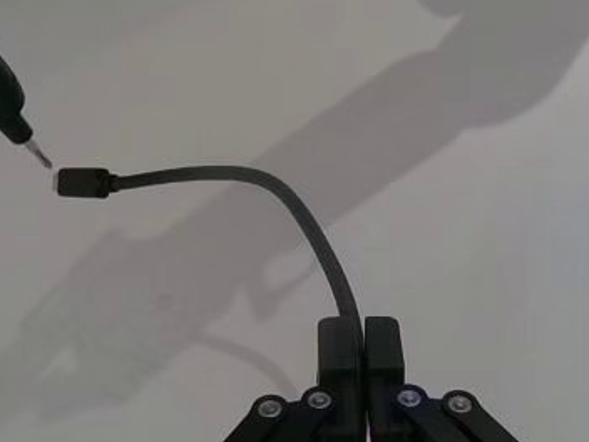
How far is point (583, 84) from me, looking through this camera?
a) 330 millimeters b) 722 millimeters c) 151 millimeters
a) 330 millimeters
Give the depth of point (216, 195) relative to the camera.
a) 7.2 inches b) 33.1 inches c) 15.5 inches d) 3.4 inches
c) 15.5 inches
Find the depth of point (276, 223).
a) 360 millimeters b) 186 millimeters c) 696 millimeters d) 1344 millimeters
a) 360 millimeters
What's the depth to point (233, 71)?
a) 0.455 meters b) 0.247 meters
a) 0.455 meters
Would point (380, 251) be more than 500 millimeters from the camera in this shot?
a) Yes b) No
b) No
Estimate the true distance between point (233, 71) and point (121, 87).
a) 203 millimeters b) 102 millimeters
b) 102 millimeters
